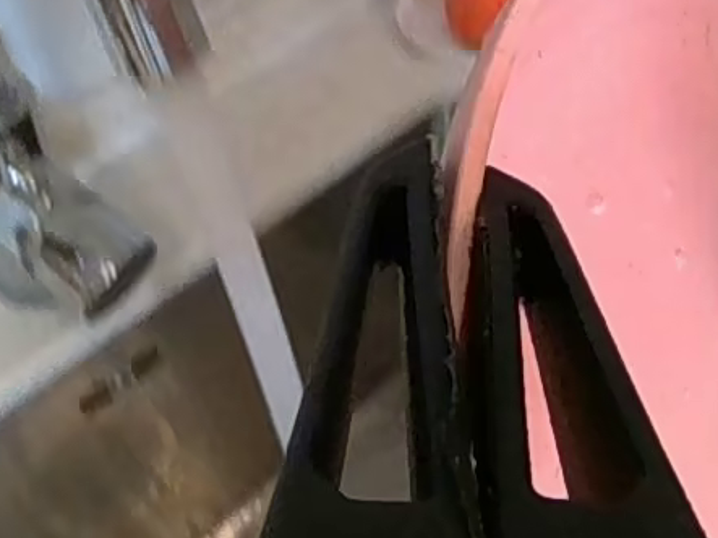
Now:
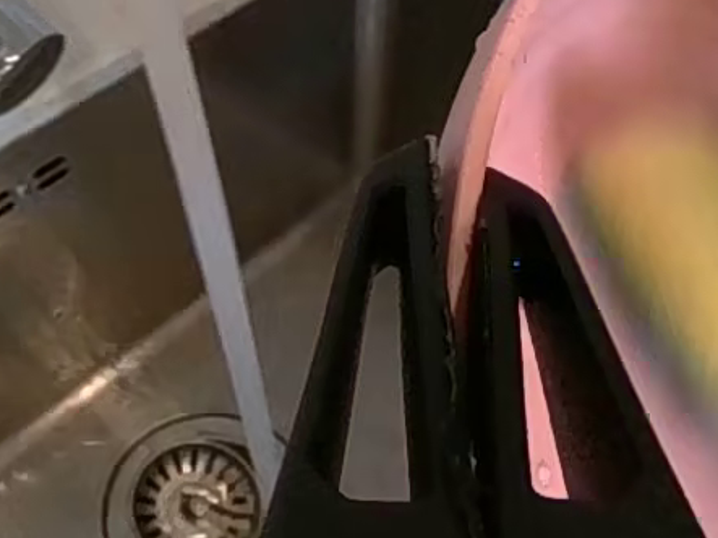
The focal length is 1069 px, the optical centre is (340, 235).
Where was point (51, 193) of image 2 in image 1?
[146, 381]
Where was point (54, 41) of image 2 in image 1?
[146, 248]
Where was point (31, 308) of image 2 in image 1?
[132, 489]
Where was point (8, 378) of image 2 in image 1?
out of view
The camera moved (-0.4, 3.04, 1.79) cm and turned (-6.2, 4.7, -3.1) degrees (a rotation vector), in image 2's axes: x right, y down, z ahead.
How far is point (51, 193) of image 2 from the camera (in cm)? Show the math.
Match in image 1: (146, 381)
Lens distortion: small
Without the rotation = (146, 381) rotated by (6.2, -4.7, 3.1) degrees = (51, 253)
Shift in y = 253 - 193 = 60 px
Pixels from centre = 253 - 235 = 18 px
Depth = (focal length * move down - pixels from centre * move ahead) / shift = (1069 * 3.04 - 18 * 1.79) / 60 = (3249.76 - 32.22) / 60 = 3217.54 / 60 = 53.6 cm
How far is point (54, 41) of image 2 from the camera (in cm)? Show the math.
Match in image 1: (146, 248)
Lens distortion: small
Without the rotation = (146, 248) rotated by (6.2, -4.7, 3.1) degrees = (55, 118)
Shift in y = 118 - 41 = 77 px
Pixels from centre = 118 - 235 = -117 px
Depth = (focal length * move down - pixels from centre * move ahead) / shift = (1069 * 3.04 - (-117) * 1.79) / 77 = (3249.76 - (-209.43)) / 77 = 3459.19 / 77 = 44.9 cm
